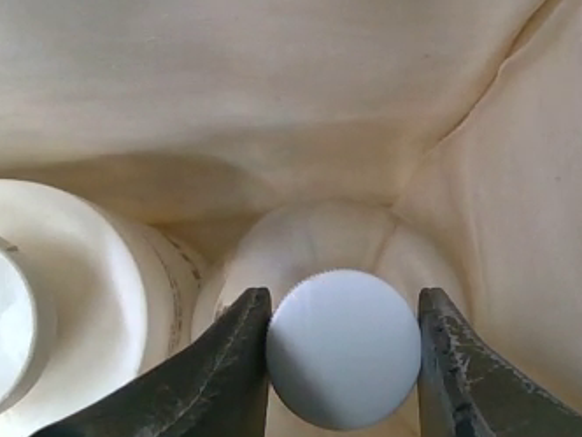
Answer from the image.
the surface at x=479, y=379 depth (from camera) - 3.5 inches
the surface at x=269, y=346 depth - 4.9 inches
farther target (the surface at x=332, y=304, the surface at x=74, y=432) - the surface at x=332, y=304
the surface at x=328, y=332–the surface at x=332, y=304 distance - 0.2 inches
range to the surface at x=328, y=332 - 4.8 inches
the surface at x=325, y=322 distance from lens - 4.8 inches
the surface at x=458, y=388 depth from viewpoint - 3.5 inches
